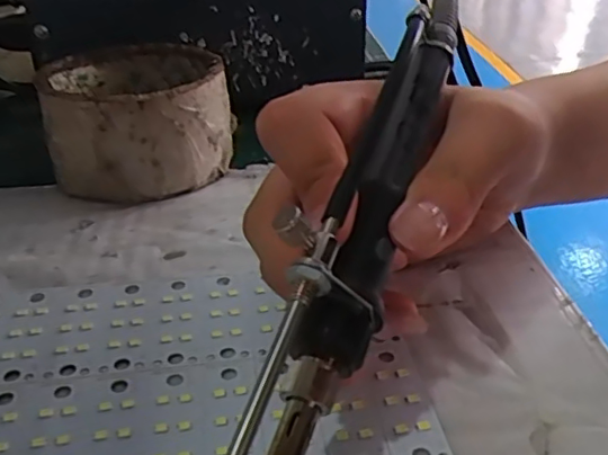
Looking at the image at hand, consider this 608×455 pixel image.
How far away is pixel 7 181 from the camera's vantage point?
0.303 metres

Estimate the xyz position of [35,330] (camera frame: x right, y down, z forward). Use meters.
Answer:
(-0.087, 0.034, 0.209)

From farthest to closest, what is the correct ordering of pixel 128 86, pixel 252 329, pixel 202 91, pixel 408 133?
pixel 128 86, pixel 202 91, pixel 252 329, pixel 408 133

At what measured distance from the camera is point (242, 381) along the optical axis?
0.190 metres

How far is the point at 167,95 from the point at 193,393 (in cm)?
13.2

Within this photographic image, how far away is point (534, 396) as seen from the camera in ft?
0.605

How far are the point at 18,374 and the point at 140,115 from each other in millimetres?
116

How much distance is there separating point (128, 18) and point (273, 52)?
7.8 cm

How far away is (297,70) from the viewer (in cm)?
36.2

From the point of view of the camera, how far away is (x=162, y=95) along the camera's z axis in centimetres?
26.4

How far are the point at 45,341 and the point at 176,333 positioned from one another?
0.041 meters

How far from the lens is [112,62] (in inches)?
12.81

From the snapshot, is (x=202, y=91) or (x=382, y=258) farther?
(x=202, y=91)

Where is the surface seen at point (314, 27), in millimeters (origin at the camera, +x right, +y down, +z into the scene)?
(6, -109, 350)

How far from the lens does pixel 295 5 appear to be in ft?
1.123

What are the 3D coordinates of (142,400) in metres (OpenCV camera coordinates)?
(-0.047, 0.050, 0.184)

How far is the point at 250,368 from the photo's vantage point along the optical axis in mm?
195

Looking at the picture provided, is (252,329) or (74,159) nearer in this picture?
(252,329)

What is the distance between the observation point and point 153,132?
0.269 m

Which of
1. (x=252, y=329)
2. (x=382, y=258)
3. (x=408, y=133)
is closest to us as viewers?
(x=382, y=258)

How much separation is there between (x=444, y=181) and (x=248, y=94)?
0.685 feet

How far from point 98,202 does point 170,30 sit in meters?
0.111

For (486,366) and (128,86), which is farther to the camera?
(128,86)
